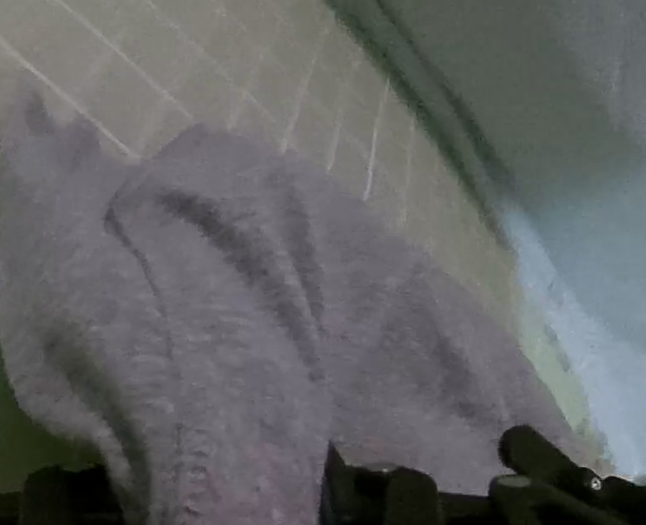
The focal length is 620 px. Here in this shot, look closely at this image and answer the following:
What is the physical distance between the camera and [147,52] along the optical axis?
0.268 metres

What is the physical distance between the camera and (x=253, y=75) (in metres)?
0.332

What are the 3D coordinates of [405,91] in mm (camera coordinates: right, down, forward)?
(71, -142, 500)

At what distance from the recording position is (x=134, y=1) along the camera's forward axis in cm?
27.2

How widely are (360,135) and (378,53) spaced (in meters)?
0.112

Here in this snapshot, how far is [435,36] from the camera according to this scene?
456mm

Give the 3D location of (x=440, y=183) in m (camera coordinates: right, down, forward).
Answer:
(0.096, -0.064, 0.494)

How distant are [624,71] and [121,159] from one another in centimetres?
38.6

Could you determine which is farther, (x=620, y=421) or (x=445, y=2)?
(x=620, y=421)

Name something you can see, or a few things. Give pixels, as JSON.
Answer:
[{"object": "grey knit garment", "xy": [200, 290]}]

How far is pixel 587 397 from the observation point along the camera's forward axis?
0.711m

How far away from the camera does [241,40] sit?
33.6 cm

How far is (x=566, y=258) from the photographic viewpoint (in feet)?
2.043

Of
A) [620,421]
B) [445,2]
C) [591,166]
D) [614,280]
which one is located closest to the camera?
[445,2]

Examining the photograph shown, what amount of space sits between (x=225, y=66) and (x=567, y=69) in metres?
0.278

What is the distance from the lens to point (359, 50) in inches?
18.07

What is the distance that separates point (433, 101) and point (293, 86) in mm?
183

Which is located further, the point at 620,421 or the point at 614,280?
the point at 620,421
